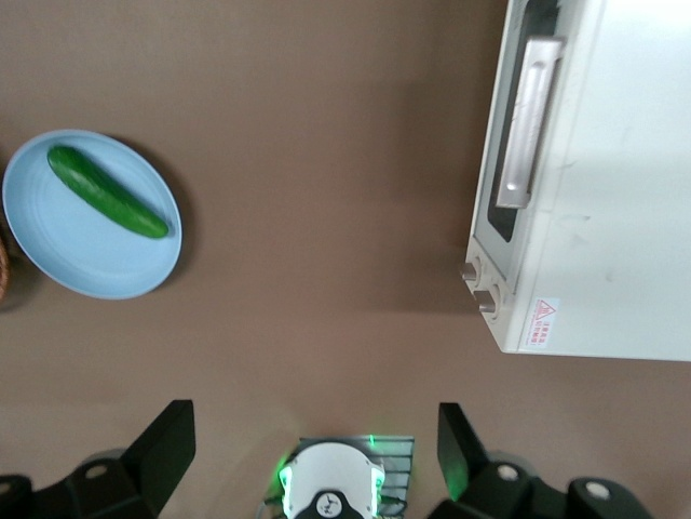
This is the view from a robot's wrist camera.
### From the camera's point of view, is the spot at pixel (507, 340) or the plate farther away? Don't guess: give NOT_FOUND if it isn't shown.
The plate.

